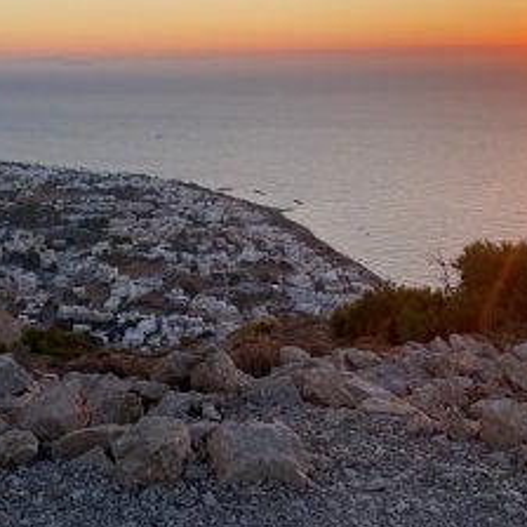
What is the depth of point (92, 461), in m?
6.377
